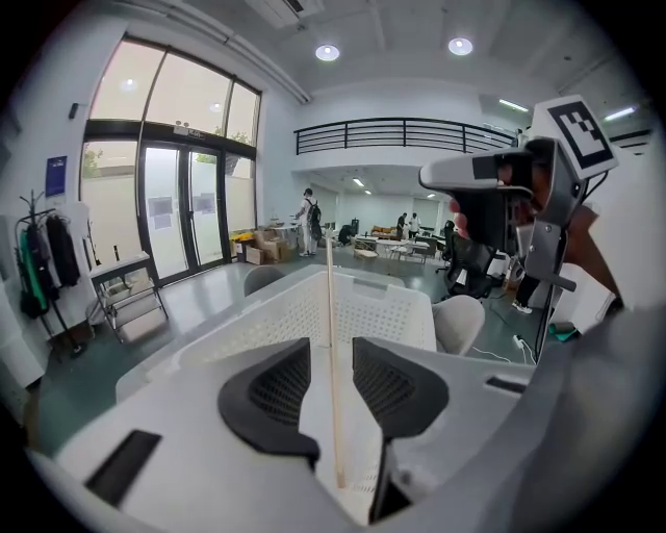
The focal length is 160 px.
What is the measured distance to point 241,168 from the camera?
2872 millimetres

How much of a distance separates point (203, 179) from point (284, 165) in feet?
7.12

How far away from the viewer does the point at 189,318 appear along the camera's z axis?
54.75 inches

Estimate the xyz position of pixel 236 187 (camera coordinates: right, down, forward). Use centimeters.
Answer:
(-206.4, -166.8, 290.9)

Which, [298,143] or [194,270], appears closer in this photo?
[194,270]

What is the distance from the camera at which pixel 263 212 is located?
347.6 centimetres

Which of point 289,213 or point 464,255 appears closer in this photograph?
point 464,255

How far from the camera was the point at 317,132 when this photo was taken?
349.5cm

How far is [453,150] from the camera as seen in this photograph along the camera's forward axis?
2580 millimetres

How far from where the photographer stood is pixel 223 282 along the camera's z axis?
2.30m

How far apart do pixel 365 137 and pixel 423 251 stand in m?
3.30

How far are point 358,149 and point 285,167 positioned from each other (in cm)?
196.1

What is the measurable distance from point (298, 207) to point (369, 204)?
370.4 centimetres

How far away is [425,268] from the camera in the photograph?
11.995ft

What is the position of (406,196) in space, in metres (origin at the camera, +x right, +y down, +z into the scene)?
(3.271, -3.003, 6.196)

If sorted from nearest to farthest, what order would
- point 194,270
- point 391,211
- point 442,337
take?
1. point 442,337
2. point 194,270
3. point 391,211

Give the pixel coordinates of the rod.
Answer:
(332, 313)

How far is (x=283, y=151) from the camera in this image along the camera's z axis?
3516mm
